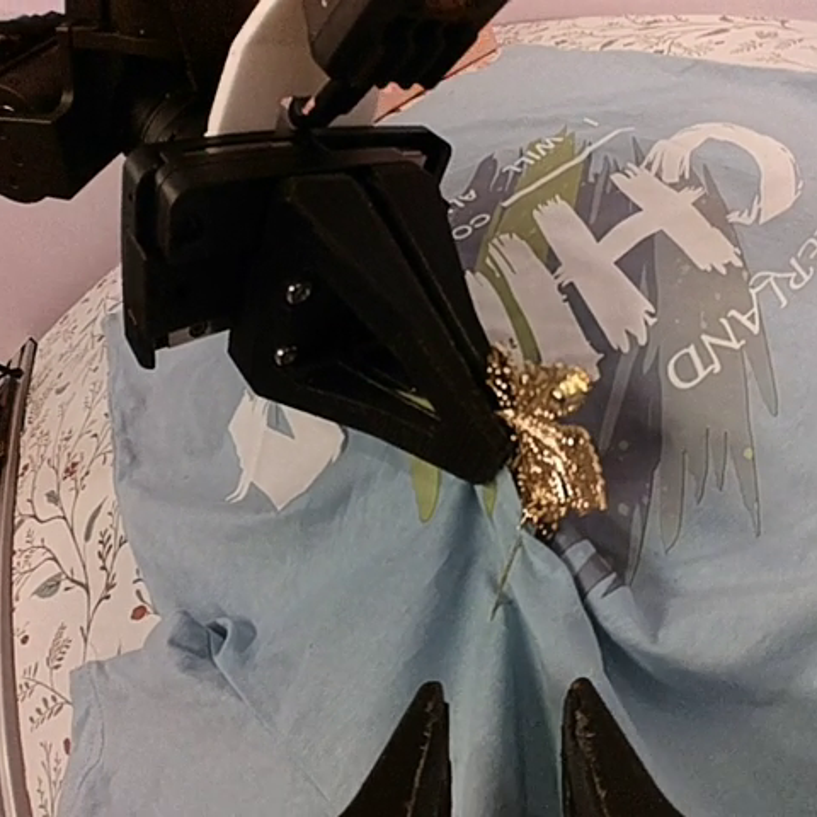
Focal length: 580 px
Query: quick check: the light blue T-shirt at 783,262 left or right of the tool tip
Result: From what I can see, right.
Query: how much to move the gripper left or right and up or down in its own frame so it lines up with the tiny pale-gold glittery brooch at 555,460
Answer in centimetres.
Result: It's 1 cm right and 3 cm up in the gripper's frame.
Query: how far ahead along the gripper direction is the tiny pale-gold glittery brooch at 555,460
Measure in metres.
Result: 0.04 m forward.
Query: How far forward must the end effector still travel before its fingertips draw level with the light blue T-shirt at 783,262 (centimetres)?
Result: Close to 14 cm.
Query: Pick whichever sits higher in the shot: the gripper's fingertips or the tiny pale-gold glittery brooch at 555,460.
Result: The tiny pale-gold glittery brooch at 555,460 is higher in the shot.
